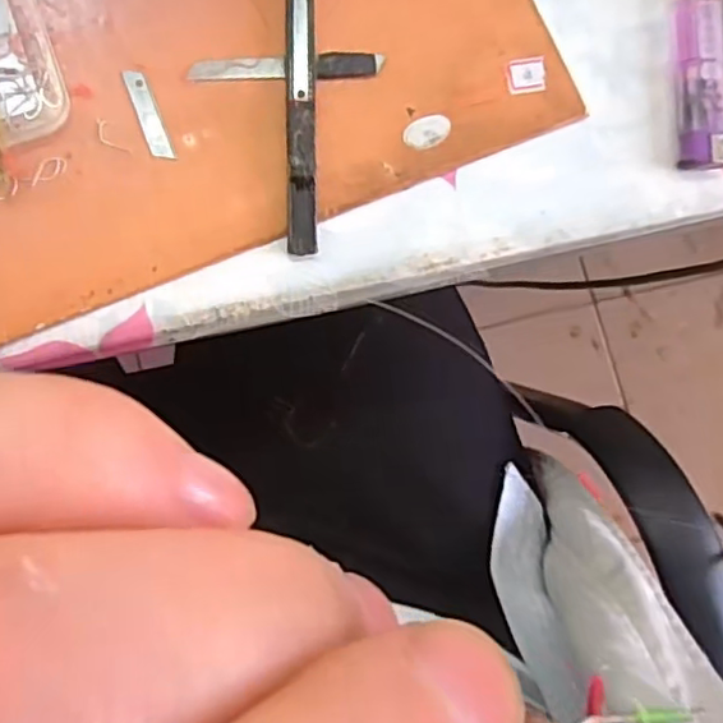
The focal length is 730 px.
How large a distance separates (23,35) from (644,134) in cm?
26.2

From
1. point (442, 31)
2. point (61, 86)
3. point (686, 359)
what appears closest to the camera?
point (61, 86)

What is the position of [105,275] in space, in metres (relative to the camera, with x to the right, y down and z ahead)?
(-0.102, -0.034, 0.276)

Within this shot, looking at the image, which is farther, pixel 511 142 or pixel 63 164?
pixel 511 142

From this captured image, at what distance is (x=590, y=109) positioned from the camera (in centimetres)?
32.0

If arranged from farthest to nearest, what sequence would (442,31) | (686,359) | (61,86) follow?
(686,359) > (442,31) > (61,86)

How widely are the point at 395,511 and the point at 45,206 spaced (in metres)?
0.230

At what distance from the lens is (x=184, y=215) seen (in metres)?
0.284

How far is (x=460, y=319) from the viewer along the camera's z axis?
48.4 centimetres

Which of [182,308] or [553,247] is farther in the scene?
[553,247]

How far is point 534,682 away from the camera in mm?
361

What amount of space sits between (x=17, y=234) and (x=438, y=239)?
17.0cm

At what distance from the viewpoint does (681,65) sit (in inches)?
12.64

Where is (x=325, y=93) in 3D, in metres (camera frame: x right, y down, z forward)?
(-0.015, -0.110, 0.293)

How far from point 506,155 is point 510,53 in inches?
1.71

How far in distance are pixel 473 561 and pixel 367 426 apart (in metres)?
0.081

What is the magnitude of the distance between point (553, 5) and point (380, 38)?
0.077 m

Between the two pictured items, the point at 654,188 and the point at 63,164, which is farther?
the point at 654,188

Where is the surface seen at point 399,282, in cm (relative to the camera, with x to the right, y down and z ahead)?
(1.3, -3.3, 30.5)

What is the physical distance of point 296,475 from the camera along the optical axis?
15.21 inches

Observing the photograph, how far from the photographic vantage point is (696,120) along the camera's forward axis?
1.050ft

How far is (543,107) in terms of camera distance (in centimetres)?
31.4

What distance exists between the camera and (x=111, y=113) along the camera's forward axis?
27.8cm
